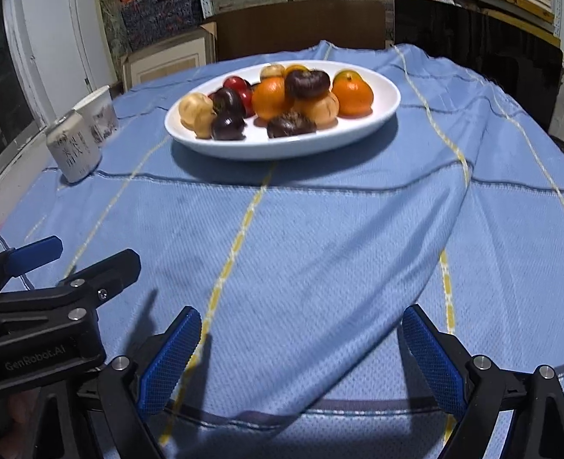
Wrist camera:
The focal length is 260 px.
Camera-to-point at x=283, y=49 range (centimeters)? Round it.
106

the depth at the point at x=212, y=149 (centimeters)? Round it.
19

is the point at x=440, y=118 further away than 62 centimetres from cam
nope

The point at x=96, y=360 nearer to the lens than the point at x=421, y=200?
yep

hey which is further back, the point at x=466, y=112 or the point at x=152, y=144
point at x=152, y=144

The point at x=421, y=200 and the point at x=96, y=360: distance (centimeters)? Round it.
18

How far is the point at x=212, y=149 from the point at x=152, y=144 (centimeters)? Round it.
15

